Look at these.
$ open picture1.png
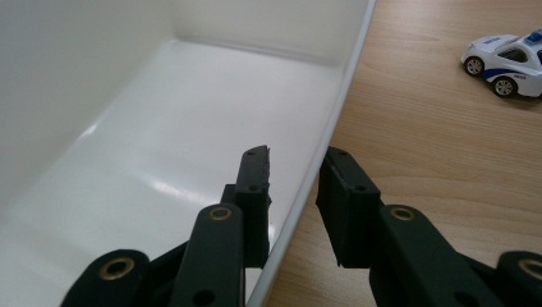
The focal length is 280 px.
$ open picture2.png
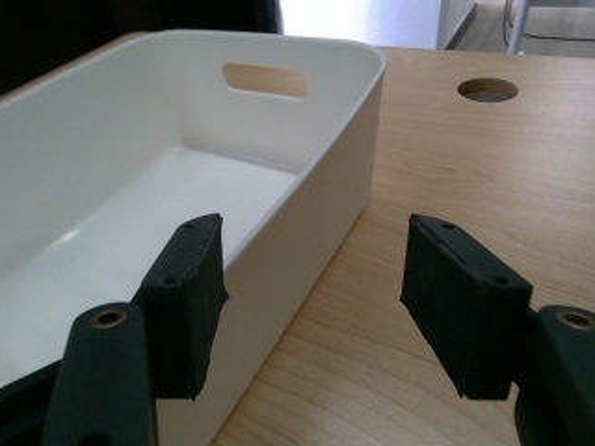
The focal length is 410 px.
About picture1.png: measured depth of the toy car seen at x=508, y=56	20 cm.
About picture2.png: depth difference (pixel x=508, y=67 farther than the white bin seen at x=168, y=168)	7 cm.
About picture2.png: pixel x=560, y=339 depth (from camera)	6 cm.
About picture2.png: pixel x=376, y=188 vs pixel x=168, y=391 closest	Pixel x=168, y=391.
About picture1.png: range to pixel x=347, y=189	8 cm.
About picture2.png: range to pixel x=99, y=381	5 cm.
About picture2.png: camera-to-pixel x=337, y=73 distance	25 cm.
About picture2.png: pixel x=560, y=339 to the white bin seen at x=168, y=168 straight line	31 cm.
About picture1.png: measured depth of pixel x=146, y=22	25 cm.
